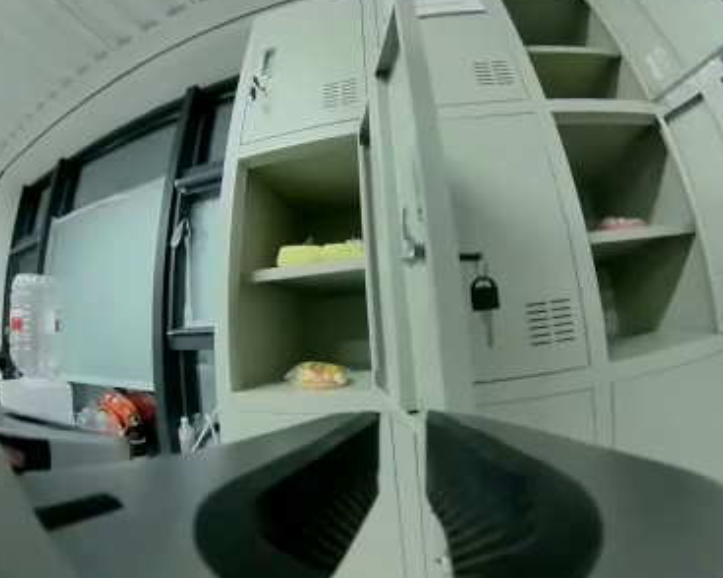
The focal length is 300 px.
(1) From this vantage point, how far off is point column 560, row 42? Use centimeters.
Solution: Maybe 58.2 cm.
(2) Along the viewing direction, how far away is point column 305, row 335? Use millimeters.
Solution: It's 796 mm away.
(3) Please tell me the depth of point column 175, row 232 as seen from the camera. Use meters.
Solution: Point column 175, row 232 sits about 1.418 m away.
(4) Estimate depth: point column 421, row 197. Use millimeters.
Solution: Close to 195 mm.
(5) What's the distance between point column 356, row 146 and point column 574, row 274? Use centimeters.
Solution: My estimate is 43.5 cm.
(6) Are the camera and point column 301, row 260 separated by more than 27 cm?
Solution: yes
